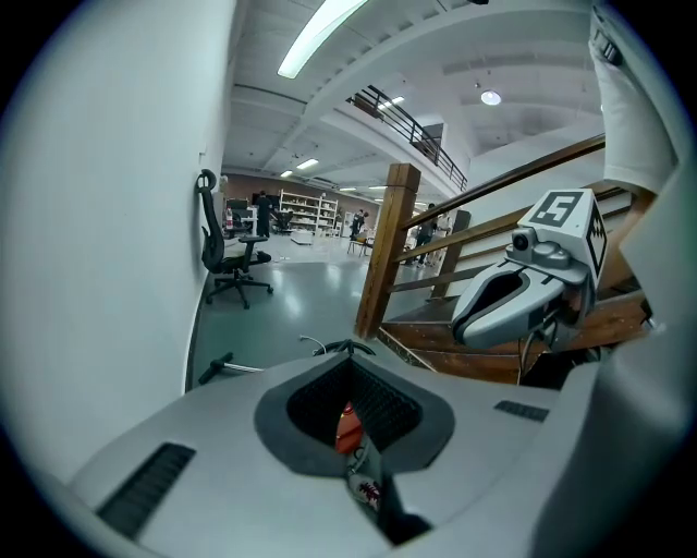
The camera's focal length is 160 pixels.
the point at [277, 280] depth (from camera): 2.01m
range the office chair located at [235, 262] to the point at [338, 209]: 4.61m
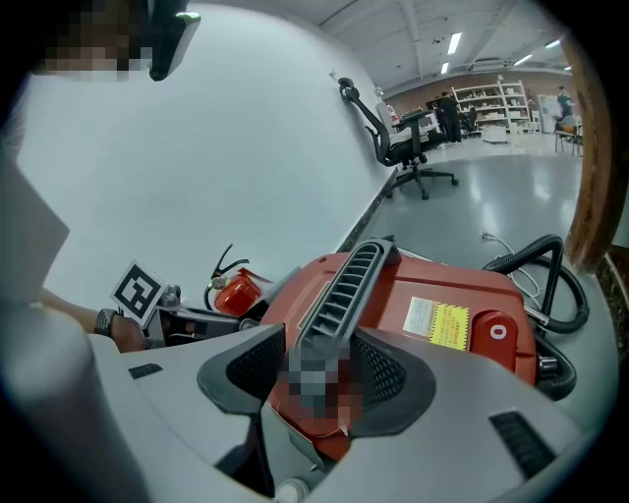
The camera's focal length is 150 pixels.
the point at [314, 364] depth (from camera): 0.08m
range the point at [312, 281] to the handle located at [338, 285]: 0.08m
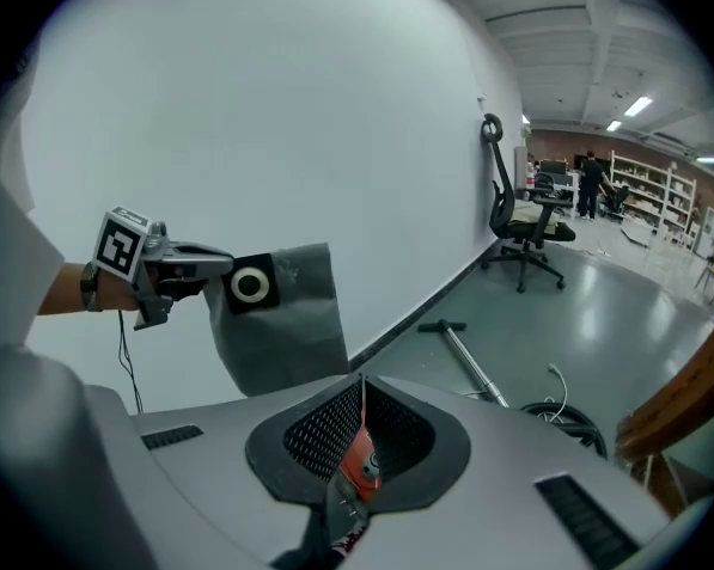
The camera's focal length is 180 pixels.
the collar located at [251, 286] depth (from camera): 0.27m
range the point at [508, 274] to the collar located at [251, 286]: 1.62m
